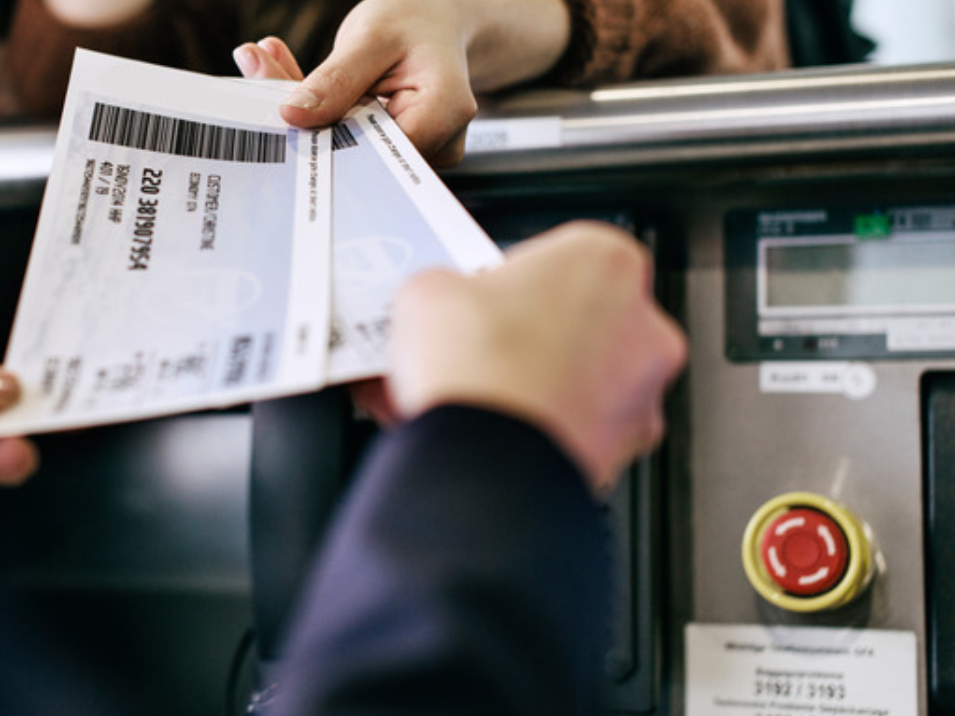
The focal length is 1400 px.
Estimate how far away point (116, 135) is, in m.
0.543
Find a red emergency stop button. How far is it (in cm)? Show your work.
Position in the image: (808, 552)
Endpoints: (742, 537), (877, 569)
Apparent size = √((877 - 742)² + (569 - 537)²) = 139 px
Real size ≈ 6.0 cm
Distance from the camera = focal length × real size / apparent size = 1400 × 6.0 / 139 = 60.4 cm
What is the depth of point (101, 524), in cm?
82.8
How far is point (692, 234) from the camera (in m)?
0.655
